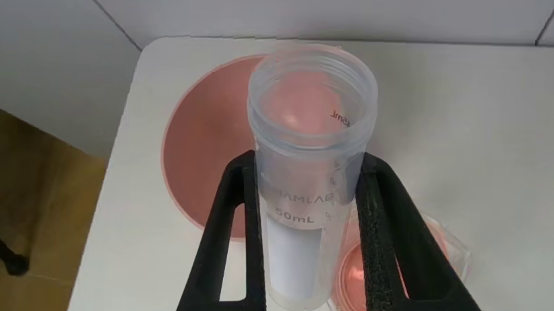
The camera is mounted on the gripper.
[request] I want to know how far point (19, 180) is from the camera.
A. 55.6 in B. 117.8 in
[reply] A
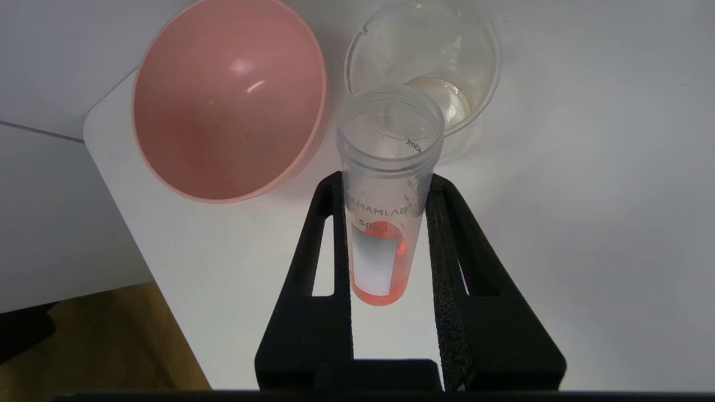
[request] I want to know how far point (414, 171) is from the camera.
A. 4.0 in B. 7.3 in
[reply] A
